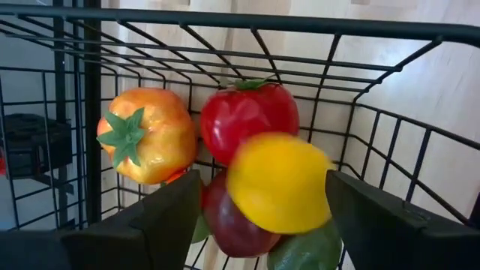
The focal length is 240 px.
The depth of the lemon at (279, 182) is 13 centimeters.
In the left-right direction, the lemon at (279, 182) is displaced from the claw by 1 centimeter right.
